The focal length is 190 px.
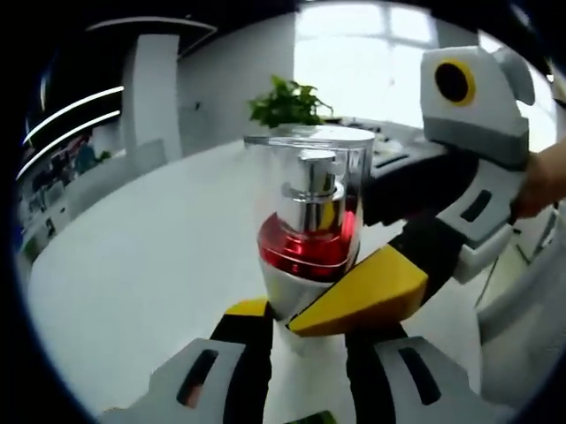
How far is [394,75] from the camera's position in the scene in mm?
1380

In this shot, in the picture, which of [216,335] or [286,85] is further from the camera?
[286,85]

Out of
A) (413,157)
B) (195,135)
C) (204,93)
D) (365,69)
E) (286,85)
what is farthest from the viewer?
(195,135)

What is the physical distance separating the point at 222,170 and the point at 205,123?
8.138 ft

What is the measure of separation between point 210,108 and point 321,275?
3.002 meters

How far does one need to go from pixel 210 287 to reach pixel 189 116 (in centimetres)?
322.7

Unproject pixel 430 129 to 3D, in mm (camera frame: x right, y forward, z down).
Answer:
(88, 93, -59)

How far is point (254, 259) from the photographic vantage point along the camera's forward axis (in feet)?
0.782

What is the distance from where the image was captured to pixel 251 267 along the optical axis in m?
0.226

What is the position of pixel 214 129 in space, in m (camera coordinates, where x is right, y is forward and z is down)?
(-1.276, 2.384, -1.320)

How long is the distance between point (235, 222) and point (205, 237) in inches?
2.39

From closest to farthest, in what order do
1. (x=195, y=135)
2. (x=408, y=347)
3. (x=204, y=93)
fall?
1. (x=408, y=347)
2. (x=204, y=93)
3. (x=195, y=135)

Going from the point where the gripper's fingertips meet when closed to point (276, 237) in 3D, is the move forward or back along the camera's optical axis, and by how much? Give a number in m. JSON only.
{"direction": "back", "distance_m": 0.053}

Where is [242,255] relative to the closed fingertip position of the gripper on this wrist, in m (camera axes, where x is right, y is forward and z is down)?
(-0.075, 0.119, 0.001)

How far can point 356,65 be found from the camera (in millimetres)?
1466

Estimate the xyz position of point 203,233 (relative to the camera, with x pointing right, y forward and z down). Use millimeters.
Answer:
(-160, 285, 27)

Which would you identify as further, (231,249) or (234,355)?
(231,249)

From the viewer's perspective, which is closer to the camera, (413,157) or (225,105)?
(413,157)

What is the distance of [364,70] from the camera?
1.467 metres

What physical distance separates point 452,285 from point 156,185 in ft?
2.679

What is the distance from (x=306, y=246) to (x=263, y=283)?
15.7cm

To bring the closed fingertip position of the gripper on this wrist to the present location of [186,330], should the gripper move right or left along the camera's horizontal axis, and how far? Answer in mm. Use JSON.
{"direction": "left", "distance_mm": 114}

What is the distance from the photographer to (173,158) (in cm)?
215.9

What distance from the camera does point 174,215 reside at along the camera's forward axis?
1.110 ft

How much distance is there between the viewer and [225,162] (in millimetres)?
688

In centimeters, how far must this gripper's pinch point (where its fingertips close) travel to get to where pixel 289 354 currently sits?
7.0

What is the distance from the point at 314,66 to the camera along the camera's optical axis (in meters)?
1.612
